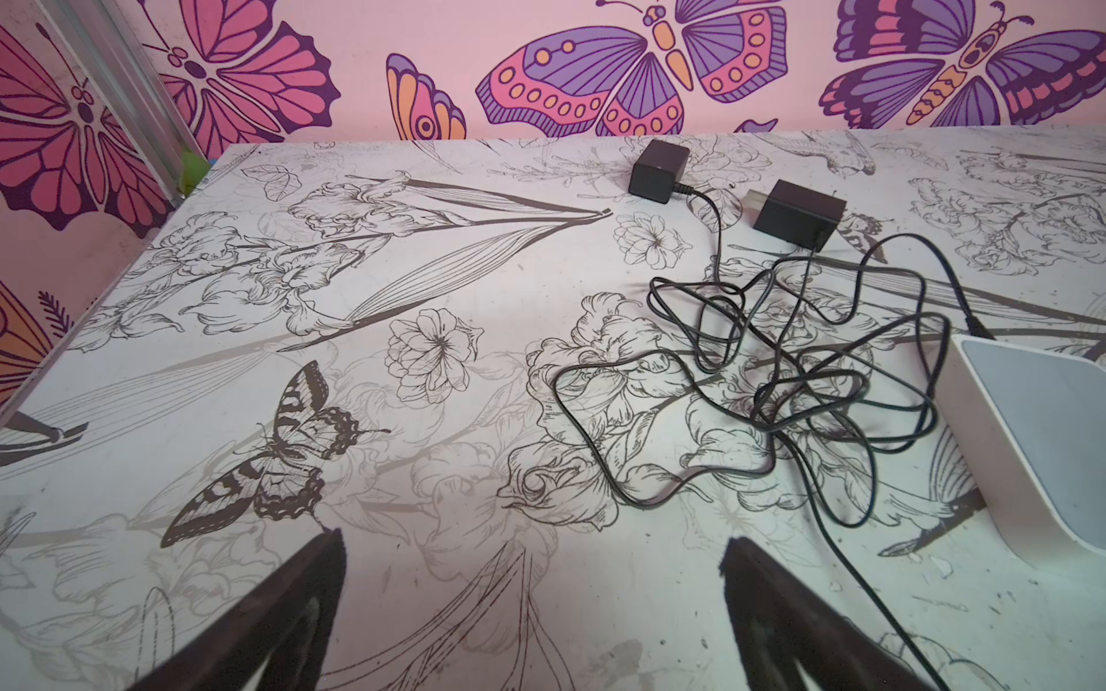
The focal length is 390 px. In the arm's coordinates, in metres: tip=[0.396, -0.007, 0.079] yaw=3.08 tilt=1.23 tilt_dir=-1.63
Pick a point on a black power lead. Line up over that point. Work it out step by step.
Black power lead: pixel (796, 368)
Going straight down, the gripper lands at: (525, 621)
Gap right in the image ≈ 0.150 m
Gap up in the image ≈ 0.107 m
Image right, in the arm's axes = (cos(yaw), sin(yaw)) = (cos(3.08), sin(3.08)) = (-0.998, 0.062)
Image up, in the arm's axes = (-sin(yaw), cos(yaw)) = (-0.062, -0.998)
Move = gap right * image right + gap up * image up = 0.150 * (-0.998, 0.062) + 0.107 * (-0.062, -0.998) = (-0.156, -0.097) m
Goal = tip + move = (0.396, -0.007) + (-0.156, -0.097) = (0.240, -0.104) m
Length of the move = sqrt((-0.156)^2 + (-0.097)^2) = 0.184 m
Lined up before moving (within 0.02 m)? 0.184 >= 0.02, so no
